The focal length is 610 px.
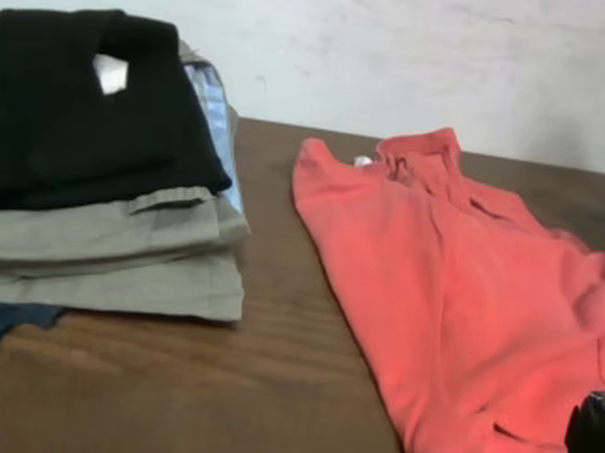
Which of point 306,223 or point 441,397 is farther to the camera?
point 306,223

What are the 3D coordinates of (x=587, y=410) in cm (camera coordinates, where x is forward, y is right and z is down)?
(9.4, 4.3, 2.8)

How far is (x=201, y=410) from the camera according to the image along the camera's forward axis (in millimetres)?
300

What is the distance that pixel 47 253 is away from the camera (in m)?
0.31

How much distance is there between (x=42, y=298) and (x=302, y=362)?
146 mm

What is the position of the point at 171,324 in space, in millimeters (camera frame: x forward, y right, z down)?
(345, -75, 56)

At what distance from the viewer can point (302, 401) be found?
0.32m

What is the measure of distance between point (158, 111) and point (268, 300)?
0.450 ft

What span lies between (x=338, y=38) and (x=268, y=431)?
39.7cm

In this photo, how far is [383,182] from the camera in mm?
516

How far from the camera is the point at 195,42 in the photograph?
57.2 cm

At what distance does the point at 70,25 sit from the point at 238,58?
217 millimetres

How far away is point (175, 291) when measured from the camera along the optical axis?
0.34 m

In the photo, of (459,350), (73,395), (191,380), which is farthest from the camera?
(459,350)

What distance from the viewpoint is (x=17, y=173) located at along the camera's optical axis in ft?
1.03

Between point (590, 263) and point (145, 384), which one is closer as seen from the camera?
point (145, 384)

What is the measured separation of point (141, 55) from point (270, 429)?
0.869ft

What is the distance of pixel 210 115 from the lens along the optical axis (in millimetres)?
435

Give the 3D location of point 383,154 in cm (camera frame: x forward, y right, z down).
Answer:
(59.0, 7.7, -7.0)

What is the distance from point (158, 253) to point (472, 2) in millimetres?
401

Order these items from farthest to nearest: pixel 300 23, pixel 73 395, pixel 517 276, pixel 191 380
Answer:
pixel 300 23 > pixel 517 276 > pixel 191 380 > pixel 73 395

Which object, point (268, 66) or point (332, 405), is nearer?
point (332, 405)

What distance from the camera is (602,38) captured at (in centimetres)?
59.2
